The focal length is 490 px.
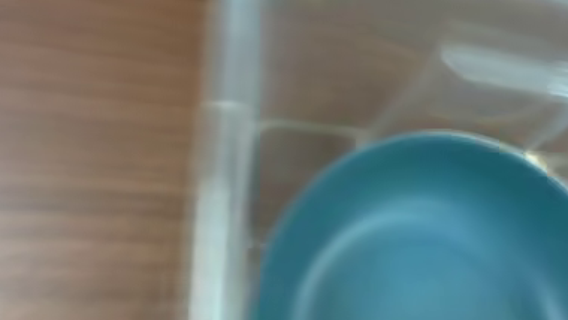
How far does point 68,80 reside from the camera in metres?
0.29

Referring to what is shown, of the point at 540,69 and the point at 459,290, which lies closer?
the point at 540,69

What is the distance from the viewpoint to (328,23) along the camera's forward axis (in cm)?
20.5

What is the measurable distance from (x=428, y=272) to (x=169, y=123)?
0.17 m

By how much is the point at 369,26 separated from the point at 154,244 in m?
0.15

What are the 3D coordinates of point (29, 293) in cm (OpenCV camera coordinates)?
(-12.0, 6.4, 24.7)

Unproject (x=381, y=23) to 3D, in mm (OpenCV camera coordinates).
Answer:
(41, -57, 202)

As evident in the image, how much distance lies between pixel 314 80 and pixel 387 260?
0.10m

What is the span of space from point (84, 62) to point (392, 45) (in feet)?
0.58

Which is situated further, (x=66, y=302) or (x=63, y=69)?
(x=63, y=69)

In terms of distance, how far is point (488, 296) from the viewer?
0.24 m

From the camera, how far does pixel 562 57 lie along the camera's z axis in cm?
21.0

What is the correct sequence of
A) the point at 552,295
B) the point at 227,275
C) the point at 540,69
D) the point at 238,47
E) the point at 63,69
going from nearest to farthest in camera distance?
the point at 227,275 → the point at 238,47 → the point at 540,69 → the point at 552,295 → the point at 63,69

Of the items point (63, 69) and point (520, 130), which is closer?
point (520, 130)

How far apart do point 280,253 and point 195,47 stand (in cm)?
15.5

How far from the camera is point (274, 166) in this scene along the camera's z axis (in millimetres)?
282

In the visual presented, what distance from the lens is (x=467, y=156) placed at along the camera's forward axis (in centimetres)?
22.8

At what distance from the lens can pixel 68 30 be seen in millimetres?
297

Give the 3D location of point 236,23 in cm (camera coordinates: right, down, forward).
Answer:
(-1.5, -4.5, 16.5)

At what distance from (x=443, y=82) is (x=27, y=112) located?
8.47 inches

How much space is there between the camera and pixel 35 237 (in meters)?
0.26

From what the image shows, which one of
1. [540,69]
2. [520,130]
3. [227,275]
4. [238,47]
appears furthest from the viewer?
[520,130]

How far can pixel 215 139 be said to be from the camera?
151 millimetres
